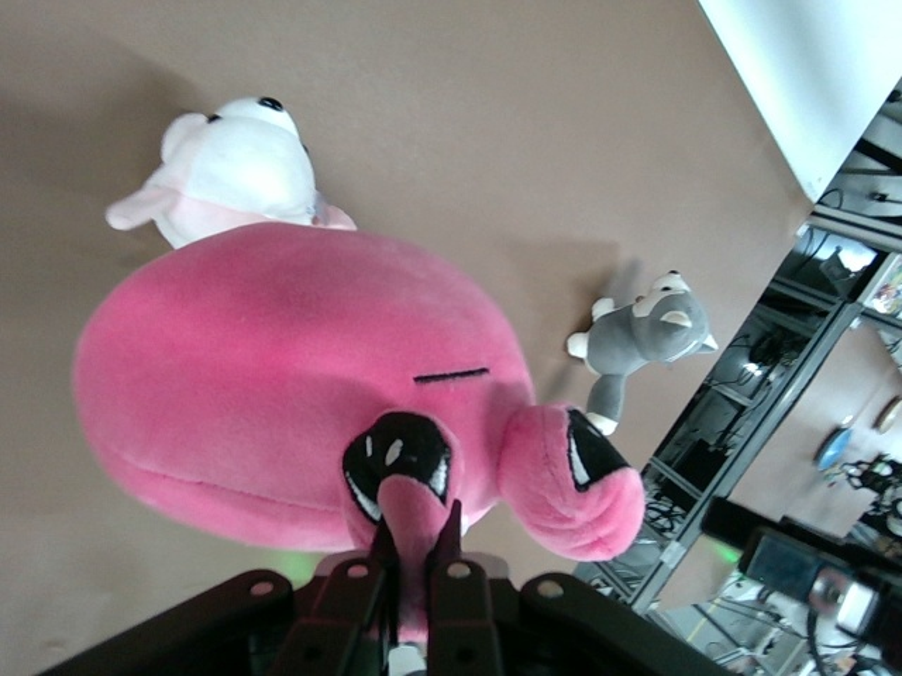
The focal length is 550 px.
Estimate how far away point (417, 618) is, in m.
0.128
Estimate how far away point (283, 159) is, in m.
0.353
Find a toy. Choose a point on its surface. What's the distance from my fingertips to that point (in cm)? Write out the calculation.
Where the fingertips would meet: pixel (421, 550), depth: about 16.4 cm
Toy: pixel (282, 382), depth: about 17.7 cm
Ahead = object depth - fingertip depth = 17.7 - 16.4 = 1.3 cm
Right of the fingertips: about -4.6 cm
Down from the fingertips: about -5.0 cm
Distance = sqrt(ahead^2 + right^2 + down^2) = sqrt(1.3^2 + (-4.6)^2 + (-5.0)^2) = 6.9 cm
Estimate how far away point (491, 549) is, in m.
0.978
